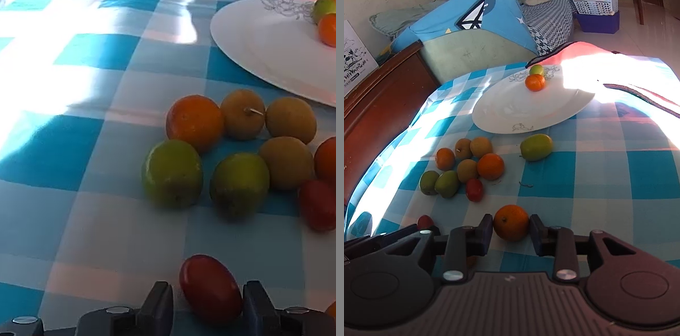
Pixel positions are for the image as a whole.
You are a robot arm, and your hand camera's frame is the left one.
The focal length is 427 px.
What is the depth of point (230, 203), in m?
0.195
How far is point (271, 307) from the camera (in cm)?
11.4
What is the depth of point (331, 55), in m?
0.334
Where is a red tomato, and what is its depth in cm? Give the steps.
Position in the image: (210, 288)
Edge pixels: (192, 256), (229, 324)
Size in pixels = sqrt((229 - 192)**2 + (324 - 256)**2) = 77 px
Actual size ~ 3.0 cm
Depth = focal length * actual size / size in pixels = 427 * 3.0 / 77 = 16.6 cm
